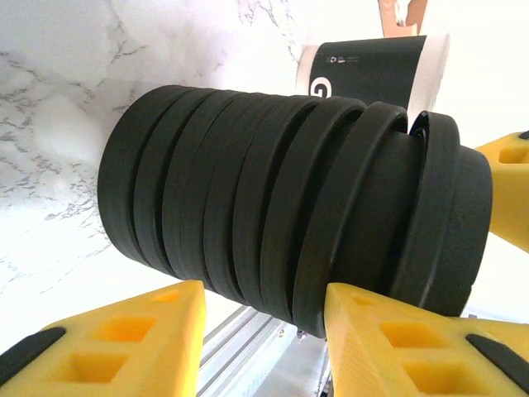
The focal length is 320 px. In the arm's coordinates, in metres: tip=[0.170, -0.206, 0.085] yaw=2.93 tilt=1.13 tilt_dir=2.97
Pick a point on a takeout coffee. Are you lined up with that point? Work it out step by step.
Takeout coffee: at (372, 70)
Spot straight below the gripper: (87, 233)
Offset right in the image ≈ 0.202 m
Offset up in the image ≈ 0.043 m
Image right, in the arm's axes = (cos(yaw), sin(yaw)) = (cos(2.93), sin(2.93)) = (-0.978, 0.210)
Image up, in the arm's axes = (-sin(yaw), cos(yaw)) = (-0.210, -0.978)
Move = offset right × image right + offset up × image up = 0.202 × (-0.978, 0.210) + 0.043 × (-0.210, -0.978) = (-0.207, 0.000) m
Goal = tip + move = (0.170, -0.206) + (-0.207, 0.000) = (-0.037, -0.206) m
Length of the move = √((-0.207)² + 0.000²) = 0.207 m
Lined up (within 0.02 m)? 0.207 ≥ 0.02, so no
